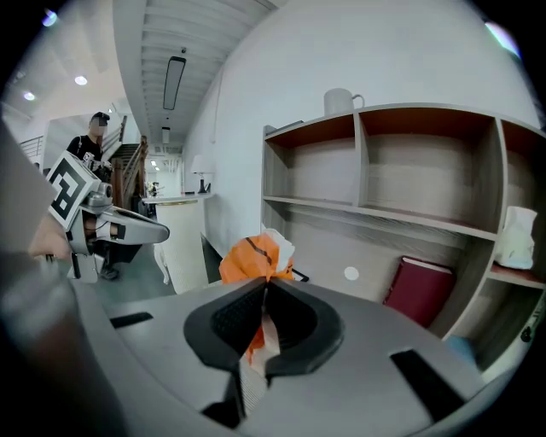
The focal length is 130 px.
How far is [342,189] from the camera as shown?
37.3 cm

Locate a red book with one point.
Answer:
[425,290]

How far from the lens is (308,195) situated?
0.47 m

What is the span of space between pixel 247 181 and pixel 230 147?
0.38 meters

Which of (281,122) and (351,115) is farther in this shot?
(281,122)

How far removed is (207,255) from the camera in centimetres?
153.1

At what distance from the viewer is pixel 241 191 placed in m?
0.83

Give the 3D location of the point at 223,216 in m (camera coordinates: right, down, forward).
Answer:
(-0.426, 0.004, 1.116)

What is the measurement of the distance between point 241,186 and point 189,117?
301.5 cm

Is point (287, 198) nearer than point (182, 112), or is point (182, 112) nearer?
point (287, 198)

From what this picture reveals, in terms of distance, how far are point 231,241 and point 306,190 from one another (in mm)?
806

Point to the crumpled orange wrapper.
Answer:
(252, 259)

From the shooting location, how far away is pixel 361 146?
0.713 ft

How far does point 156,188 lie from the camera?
3.14 m

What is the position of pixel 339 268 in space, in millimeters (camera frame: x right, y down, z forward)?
(239, 184, 402)

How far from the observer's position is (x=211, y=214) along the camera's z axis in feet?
4.71

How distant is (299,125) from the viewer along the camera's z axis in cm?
31.2

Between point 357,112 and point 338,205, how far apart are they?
0.21 meters

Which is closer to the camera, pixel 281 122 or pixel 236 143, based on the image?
pixel 281 122
